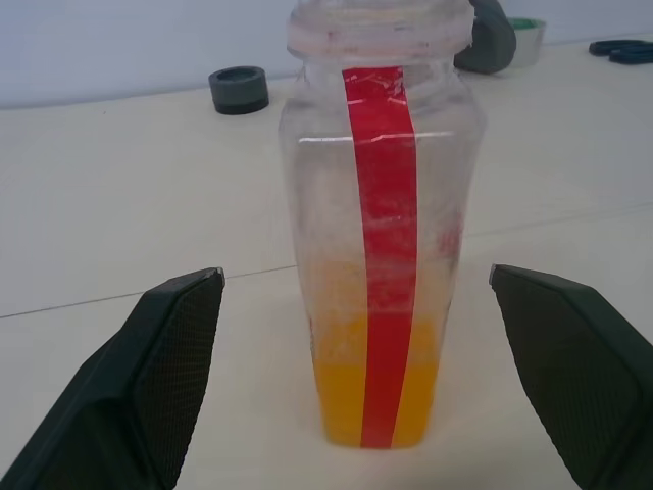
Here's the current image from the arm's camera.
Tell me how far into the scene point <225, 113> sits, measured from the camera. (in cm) about 46.3 centimetres
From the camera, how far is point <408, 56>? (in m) about 0.092 metres
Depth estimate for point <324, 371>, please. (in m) about 0.132 metres
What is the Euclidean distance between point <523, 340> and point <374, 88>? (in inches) about 2.6 inches
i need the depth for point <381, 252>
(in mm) about 100 millimetres
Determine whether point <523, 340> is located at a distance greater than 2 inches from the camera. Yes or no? yes
